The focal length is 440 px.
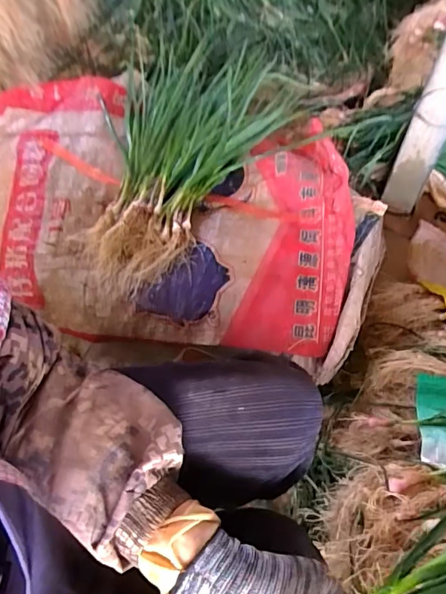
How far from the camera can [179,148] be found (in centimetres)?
82.2

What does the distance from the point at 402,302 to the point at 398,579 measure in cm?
68.8

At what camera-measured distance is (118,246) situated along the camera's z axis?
792mm

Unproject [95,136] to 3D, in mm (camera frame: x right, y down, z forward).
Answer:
(-236, -295, 859)

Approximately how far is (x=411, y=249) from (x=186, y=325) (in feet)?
1.982

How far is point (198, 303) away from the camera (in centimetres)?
75.4

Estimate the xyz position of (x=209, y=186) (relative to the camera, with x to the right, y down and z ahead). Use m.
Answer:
(-0.023, -0.200, 0.836)

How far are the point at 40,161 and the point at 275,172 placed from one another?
44.3cm

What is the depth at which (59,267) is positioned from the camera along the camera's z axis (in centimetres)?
80.4

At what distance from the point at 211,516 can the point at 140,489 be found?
54 mm

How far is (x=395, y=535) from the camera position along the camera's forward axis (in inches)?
17.72

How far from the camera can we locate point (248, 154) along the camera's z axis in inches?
34.37

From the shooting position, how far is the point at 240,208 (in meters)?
0.823

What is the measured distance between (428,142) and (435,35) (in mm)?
325

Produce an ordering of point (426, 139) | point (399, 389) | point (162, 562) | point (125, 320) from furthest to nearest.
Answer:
point (426, 139) → point (125, 320) → point (399, 389) → point (162, 562)

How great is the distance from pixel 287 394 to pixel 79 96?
79.5 cm

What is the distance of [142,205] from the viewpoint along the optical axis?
78.6 centimetres

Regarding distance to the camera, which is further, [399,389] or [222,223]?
[222,223]

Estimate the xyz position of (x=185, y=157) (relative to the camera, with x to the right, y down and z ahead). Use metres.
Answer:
(-0.066, -0.245, 0.811)

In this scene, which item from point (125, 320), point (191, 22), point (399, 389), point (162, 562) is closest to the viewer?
point (162, 562)

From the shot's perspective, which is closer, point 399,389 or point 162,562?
point 162,562

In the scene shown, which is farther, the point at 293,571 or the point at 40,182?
the point at 40,182

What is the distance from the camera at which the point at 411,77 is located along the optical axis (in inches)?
43.69
